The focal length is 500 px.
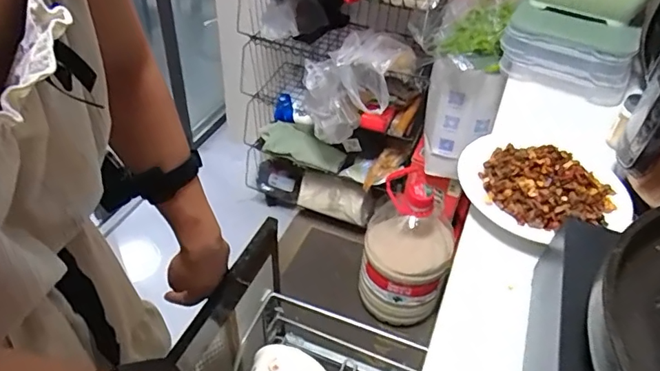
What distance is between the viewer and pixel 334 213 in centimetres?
150.9

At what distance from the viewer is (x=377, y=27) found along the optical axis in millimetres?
1319

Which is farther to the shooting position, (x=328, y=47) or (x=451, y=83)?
(x=328, y=47)

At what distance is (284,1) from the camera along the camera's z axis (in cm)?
128.2

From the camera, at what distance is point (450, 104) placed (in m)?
1.076

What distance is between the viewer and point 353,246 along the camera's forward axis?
1555mm

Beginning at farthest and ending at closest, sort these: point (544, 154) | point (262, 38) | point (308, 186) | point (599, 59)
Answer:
point (308, 186) > point (262, 38) > point (599, 59) > point (544, 154)

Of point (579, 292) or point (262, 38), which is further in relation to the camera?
point (262, 38)

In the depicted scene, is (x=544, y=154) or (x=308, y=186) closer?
(x=544, y=154)

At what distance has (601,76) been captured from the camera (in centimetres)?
81.8

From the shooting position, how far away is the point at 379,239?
1249mm

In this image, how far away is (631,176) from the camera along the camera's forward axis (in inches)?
24.63

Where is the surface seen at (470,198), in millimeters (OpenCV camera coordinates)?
(173, 16, 608)

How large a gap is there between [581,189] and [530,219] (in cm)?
7.1

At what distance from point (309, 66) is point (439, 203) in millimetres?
479

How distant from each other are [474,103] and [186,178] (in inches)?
29.86

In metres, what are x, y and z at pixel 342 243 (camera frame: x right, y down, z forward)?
(0.040, 0.182, 1.572)

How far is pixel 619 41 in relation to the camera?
2.737ft

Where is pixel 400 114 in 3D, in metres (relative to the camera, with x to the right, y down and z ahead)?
(0.191, -0.193, 1.344)

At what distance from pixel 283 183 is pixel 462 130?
0.653 metres

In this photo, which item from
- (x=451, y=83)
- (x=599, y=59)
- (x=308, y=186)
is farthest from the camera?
(x=308, y=186)

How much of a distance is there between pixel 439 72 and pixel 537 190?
0.536 meters

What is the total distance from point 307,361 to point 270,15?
923 millimetres
